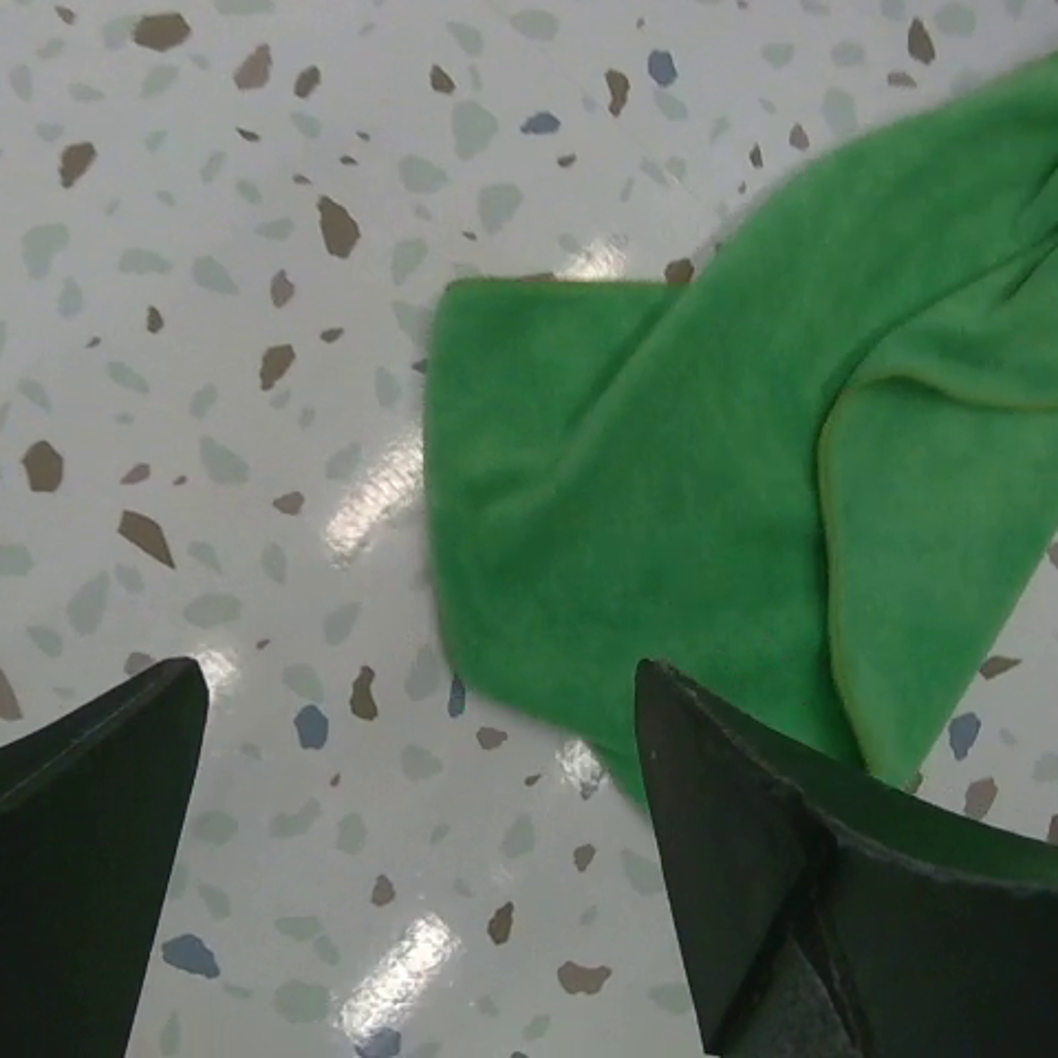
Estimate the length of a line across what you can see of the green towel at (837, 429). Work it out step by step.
True span ≈ 20.9 cm
Edge pixels: (755, 217), (949, 714)
Apparent span = √((949 − 755)² + (714 − 217)²) = 534 px
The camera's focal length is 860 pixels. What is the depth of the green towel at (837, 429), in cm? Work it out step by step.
Distance = focal length × true span / apparent span = 860 × 20.9 / 534 = 33.7 cm
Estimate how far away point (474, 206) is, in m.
0.333
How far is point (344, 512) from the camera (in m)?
0.318
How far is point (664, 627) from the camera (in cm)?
32.4
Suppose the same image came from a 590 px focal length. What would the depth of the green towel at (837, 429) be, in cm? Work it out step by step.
Distance = focal length × true span / apparent span = 590 × 20.9 / 534 = 23.1 cm
